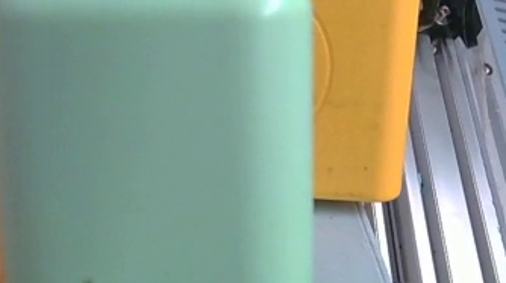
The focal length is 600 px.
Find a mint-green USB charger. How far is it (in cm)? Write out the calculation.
Location: (152, 192)
Edges: (2, 225), (312, 223)
Apparent size = √((312 − 2)² + (225 − 223)²) = 310 px
Physical size ≈ 3.2 cm
Depth = focal length × physical size ÷ apparent size = 600 × 3.2 ÷ 310 = 6.2 cm
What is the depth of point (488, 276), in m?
0.331
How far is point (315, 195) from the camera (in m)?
0.102
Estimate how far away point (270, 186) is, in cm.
5.8
